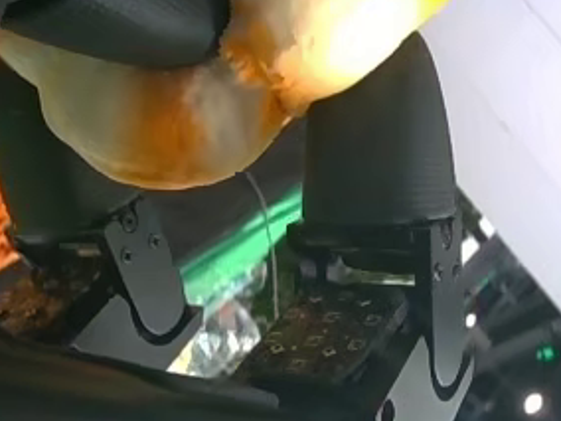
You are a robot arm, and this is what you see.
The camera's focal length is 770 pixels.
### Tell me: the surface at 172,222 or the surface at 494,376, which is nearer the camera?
the surface at 172,222

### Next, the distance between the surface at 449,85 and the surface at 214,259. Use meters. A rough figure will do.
roughly 1.9 metres

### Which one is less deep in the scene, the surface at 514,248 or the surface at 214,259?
the surface at 214,259

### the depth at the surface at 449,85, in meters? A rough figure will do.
roughly 2.7 metres

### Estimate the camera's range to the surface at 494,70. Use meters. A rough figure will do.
roughly 2.6 metres

